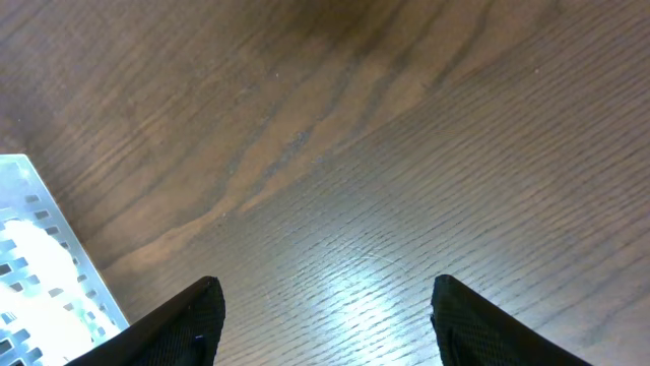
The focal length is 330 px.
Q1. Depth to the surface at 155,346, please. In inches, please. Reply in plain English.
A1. The distance between the lens and the surface at 155,346 is 2.4 in.

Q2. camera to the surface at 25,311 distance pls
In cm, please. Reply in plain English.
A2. The depth of the surface at 25,311 is 21.8 cm.

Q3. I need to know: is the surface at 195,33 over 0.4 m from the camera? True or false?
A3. False

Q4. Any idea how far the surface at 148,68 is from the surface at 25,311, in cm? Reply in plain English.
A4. Going straight from the surface at 148,68 to the surface at 25,311 covers 18.2 cm.

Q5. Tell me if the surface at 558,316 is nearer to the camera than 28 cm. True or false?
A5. True

